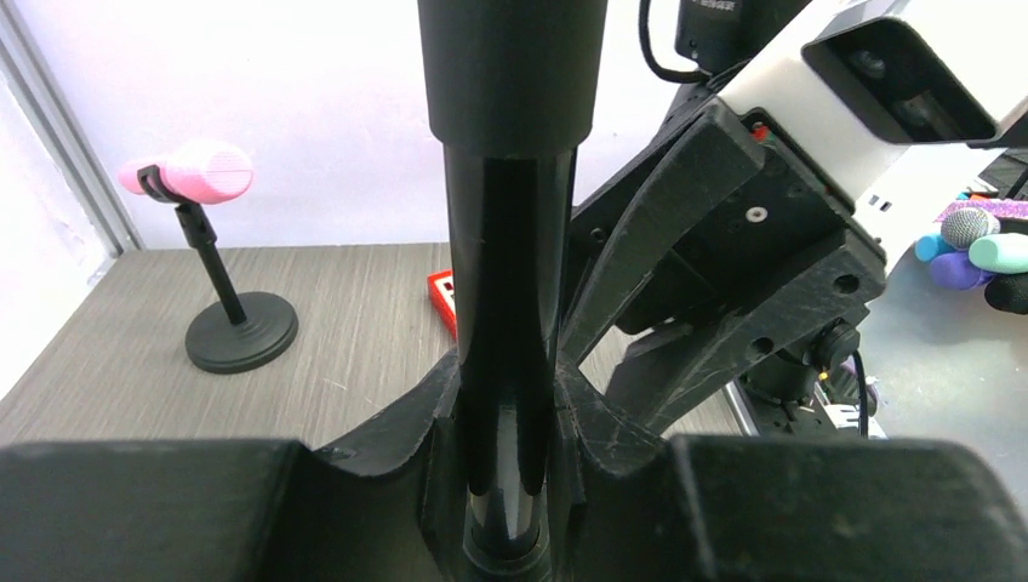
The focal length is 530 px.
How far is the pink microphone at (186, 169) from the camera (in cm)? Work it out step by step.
Real size ≈ 3.9 cm
Edges: (186, 144), (186, 198)
Size in pixels = 198 − 144 = 54 px
Depth = focal length × real size / size in pixels = 530 × 3.9 / 54 = 38.3 cm
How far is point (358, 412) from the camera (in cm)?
49.6
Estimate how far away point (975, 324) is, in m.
0.603
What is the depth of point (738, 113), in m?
0.157
